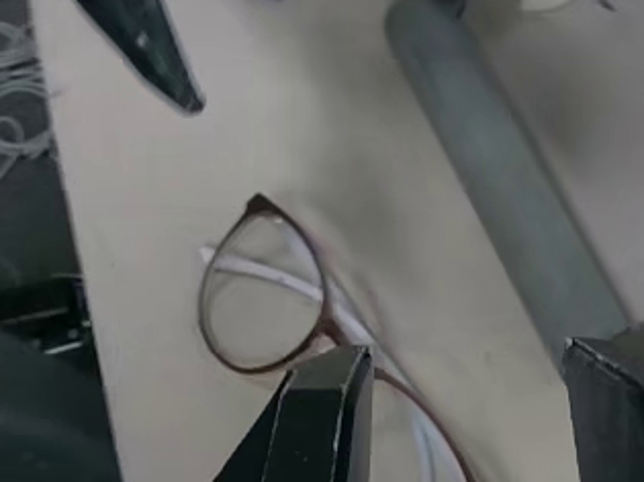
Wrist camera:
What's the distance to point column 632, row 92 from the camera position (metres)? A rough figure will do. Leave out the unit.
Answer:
0.27
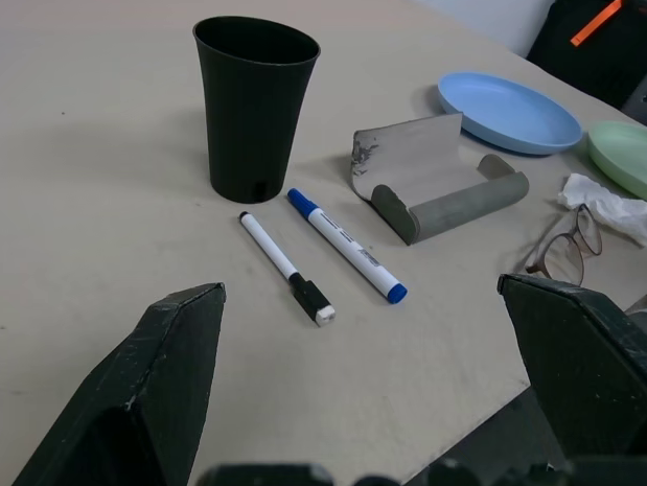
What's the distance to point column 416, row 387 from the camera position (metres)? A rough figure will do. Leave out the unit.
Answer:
0.22
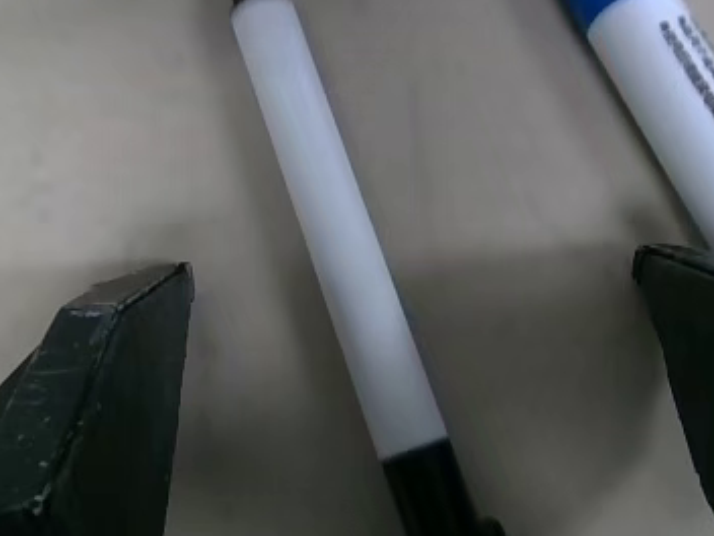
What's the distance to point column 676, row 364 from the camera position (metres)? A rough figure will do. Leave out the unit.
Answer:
0.09
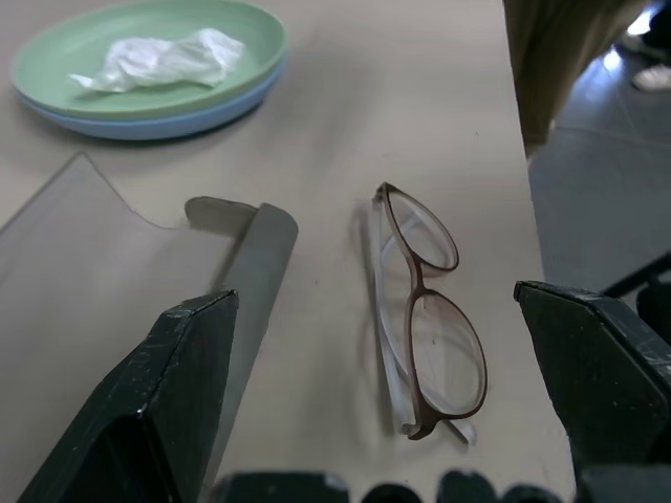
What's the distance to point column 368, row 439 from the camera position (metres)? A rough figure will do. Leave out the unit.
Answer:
0.15
